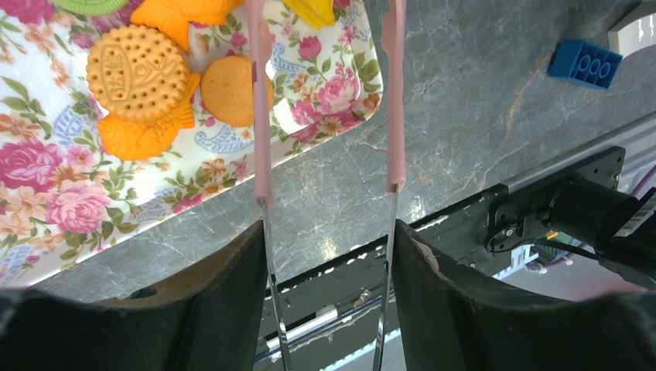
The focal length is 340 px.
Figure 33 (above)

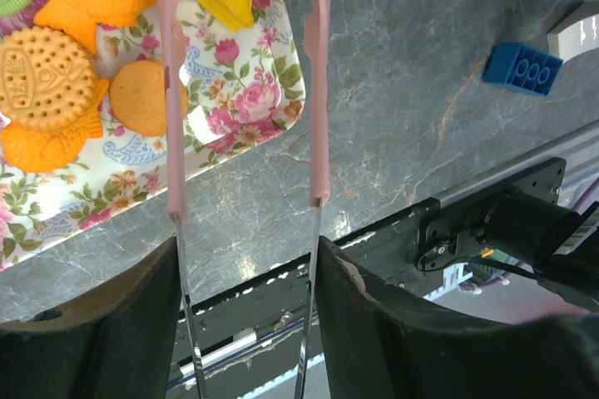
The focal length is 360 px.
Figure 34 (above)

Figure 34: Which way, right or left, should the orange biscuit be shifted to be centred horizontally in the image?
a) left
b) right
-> b
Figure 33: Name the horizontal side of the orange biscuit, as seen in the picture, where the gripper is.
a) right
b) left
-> a
